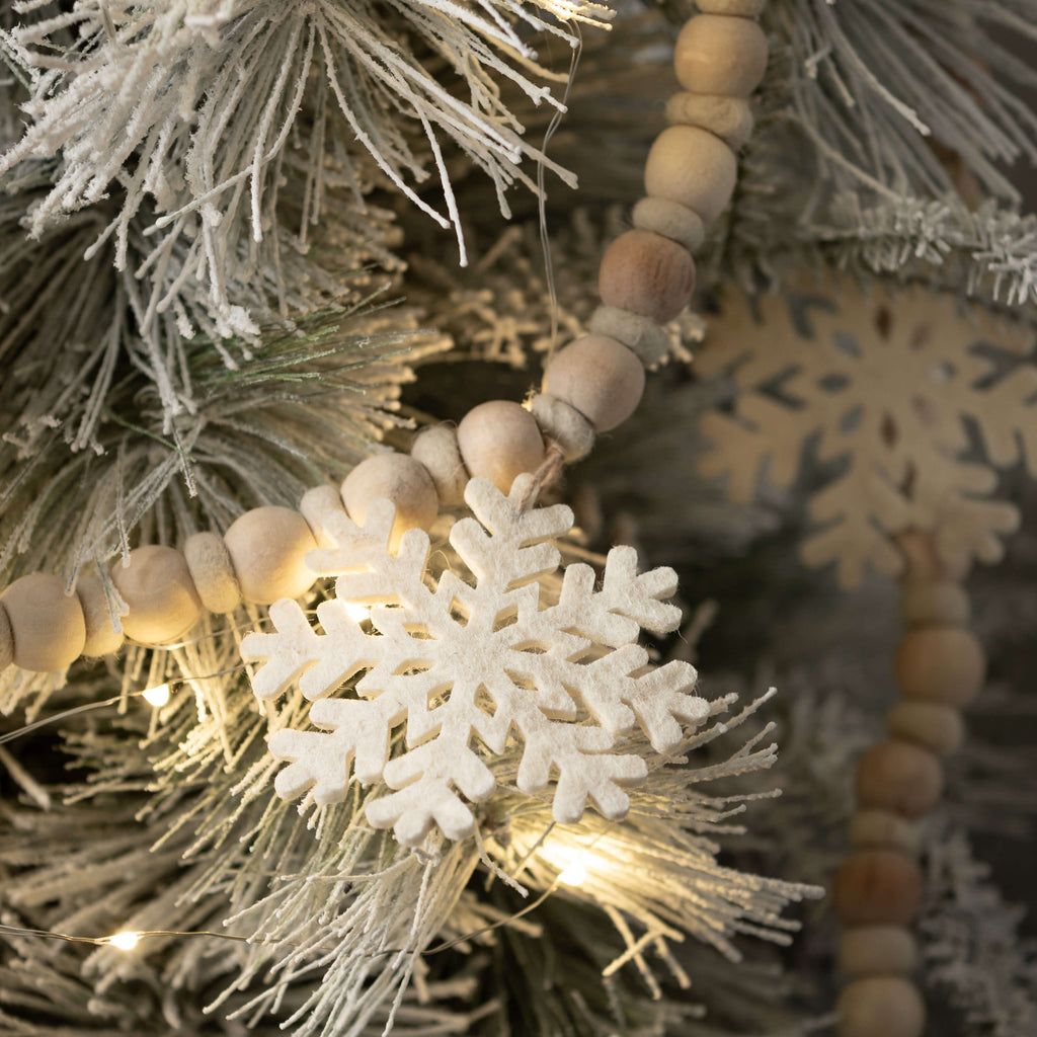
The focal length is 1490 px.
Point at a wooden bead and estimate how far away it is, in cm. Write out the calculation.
Pixel: (597, 381)
Endpoints: (554, 357), (639, 401)
Span in the image = sqrt((639 - 554)**2 + (401 - 357)**2) = 96 px
Physical span ~ 2.1 cm
Distance = focal length * physical span / span in the image = 1490 * 2.1 / 96 = 32.6 cm
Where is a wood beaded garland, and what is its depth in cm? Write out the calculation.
Pixel: (270, 554)
Endpoints: (263, 507), (276, 599)
Span in the image = sqrt((276 - 263)**2 + (599 - 507)**2) = 93 px
Physical span ~ 1.9 cm
Distance = focal length * physical span / span in the image = 1490 * 1.9 / 93 = 30.4 cm
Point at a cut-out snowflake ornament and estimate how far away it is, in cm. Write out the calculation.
Pixel: (474, 668)
Endpoints: (254, 677), (694, 668)
Span in the image = sqrt((694 - 254)**2 + (677 - 668)**2) = 440 px
Physical span ~ 8.4 cm
Distance = focal length * physical span / span in the image = 1490 * 8.4 / 440 = 28.4 cm
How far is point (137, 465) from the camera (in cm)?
33.8
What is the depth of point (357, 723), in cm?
28.0
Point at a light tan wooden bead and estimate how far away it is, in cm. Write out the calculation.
Pixel: (692, 170)
Endpoints: (653, 143), (730, 198)
Span in the image = sqrt((730 - 653)**2 + (198 - 143)**2) = 95 px
Physical span ~ 2.1 cm
Distance = focal length * physical span / span in the image = 1490 * 2.1 / 95 = 32.9 cm
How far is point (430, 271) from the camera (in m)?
0.405
